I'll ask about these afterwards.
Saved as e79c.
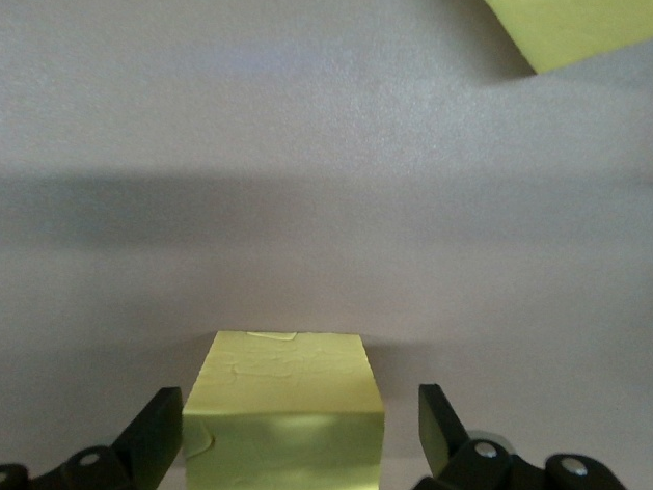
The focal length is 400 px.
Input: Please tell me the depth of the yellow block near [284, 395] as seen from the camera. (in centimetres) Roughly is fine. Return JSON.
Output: {"estimate_cm": 13}
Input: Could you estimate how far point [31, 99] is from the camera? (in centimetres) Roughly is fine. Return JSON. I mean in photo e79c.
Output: {"estimate_cm": 15}
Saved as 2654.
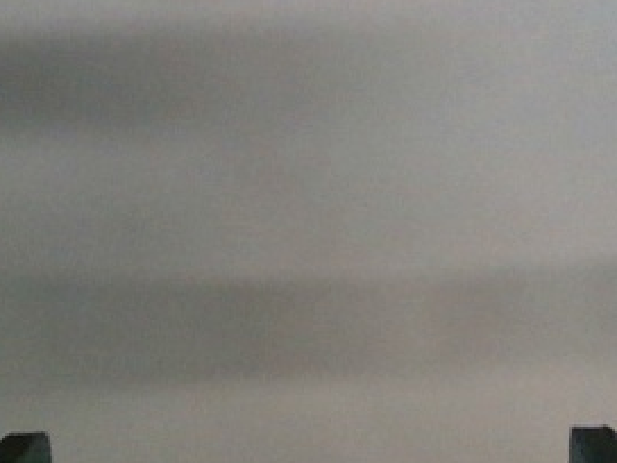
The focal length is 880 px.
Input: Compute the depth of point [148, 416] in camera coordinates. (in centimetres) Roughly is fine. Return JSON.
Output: {"estimate_cm": 30}
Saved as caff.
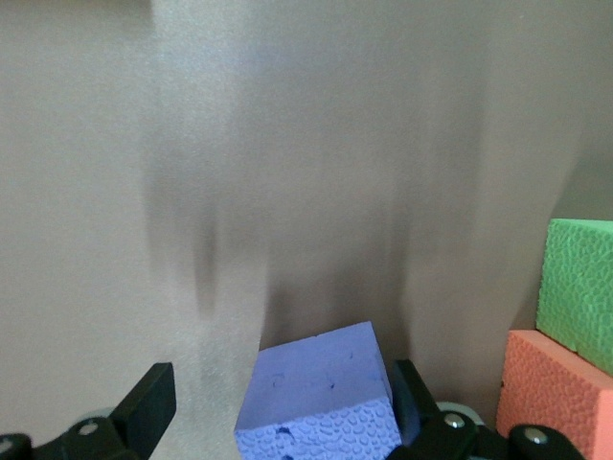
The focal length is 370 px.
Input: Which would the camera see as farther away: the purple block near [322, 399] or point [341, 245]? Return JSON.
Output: {"estimate": "point [341, 245]"}
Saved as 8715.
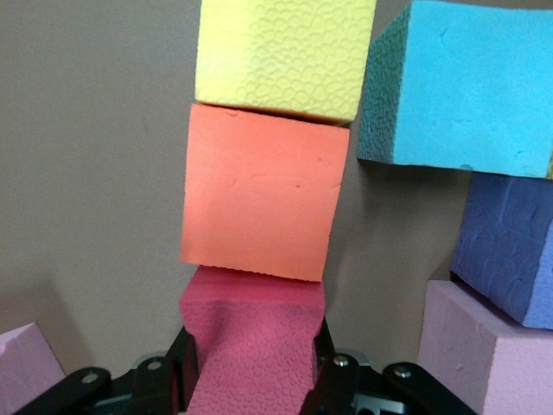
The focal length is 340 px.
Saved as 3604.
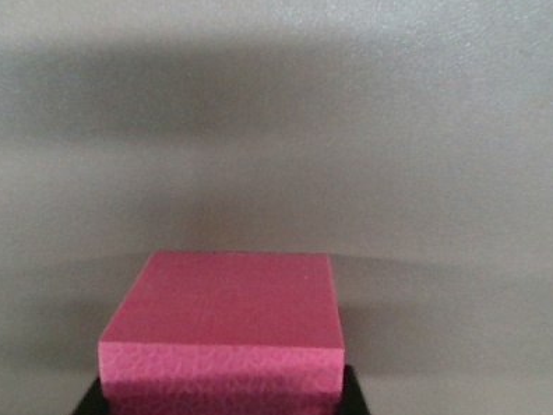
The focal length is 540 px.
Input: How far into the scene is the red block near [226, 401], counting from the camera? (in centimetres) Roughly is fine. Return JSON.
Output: {"estimate_cm": 14}
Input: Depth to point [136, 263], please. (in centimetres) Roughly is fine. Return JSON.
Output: {"estimate_cm": 18}
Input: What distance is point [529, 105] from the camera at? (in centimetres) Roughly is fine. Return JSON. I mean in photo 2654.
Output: {"estimate_cm": 25}
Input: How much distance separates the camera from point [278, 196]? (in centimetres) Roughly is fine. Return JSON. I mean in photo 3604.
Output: {"estimate_cm": 18}
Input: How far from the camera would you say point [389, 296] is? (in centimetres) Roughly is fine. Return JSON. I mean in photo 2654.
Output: {"estimate_cm": 27}
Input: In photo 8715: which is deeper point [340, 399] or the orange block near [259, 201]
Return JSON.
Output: {"estimate": "orange block near [259, 201]"}
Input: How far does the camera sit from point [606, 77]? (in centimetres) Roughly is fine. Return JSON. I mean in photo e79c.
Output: {"estimate_cm": 17}
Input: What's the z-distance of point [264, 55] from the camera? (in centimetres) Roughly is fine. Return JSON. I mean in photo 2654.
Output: {"estimate_cm": 26}
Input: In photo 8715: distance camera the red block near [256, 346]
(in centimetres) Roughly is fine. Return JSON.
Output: {"estimate_cm": 13}
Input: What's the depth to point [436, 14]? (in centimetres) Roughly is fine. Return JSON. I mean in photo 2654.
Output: {"estimate_cm": 24}
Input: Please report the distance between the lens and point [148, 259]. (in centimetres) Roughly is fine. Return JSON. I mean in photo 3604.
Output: {"estimate_cm": 18}
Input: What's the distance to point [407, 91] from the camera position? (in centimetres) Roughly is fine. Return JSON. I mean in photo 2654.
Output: {"estimate_cm": 25}
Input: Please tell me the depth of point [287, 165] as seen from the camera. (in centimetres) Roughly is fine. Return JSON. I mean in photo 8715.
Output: {"estimate_cm": 12}
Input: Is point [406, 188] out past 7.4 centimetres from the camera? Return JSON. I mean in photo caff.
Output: {"estimate": true}
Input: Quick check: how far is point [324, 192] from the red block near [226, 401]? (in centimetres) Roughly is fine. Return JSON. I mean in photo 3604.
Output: {"estimate_cm": 7}
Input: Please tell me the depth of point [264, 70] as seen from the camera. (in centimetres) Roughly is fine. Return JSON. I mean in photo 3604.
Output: {"estimate_cm": 17}
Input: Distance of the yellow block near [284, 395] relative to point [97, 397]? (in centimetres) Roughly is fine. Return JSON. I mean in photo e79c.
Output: {"estimate_cm": 10}
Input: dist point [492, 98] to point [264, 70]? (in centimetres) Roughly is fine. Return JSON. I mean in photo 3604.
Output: {"estimate_cm": 7}
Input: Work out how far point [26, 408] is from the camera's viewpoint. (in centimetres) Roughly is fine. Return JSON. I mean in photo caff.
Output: {"estimate_cm": 18}
